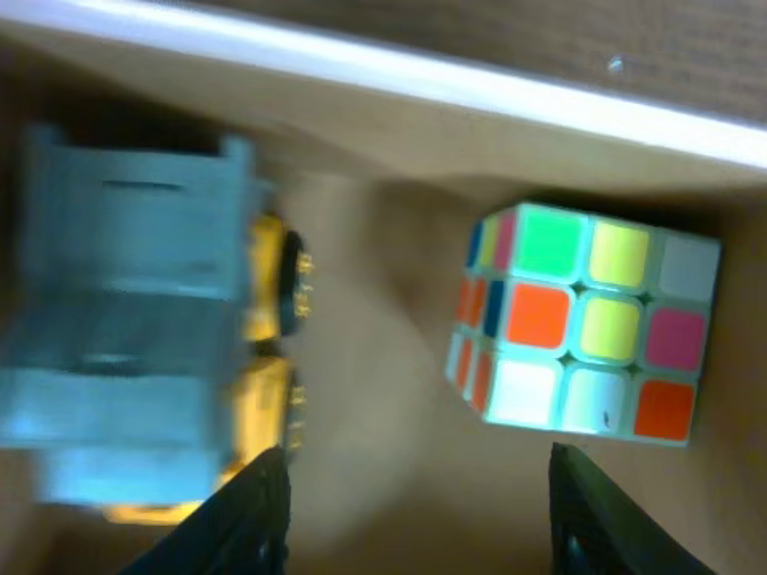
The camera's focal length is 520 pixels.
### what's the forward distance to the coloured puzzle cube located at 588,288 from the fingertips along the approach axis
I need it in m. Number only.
0.049

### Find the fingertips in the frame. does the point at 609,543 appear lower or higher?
lower

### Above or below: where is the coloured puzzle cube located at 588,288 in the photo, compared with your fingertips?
above

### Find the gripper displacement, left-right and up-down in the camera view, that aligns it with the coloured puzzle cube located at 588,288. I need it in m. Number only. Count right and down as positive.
[+0.047, -0.015]

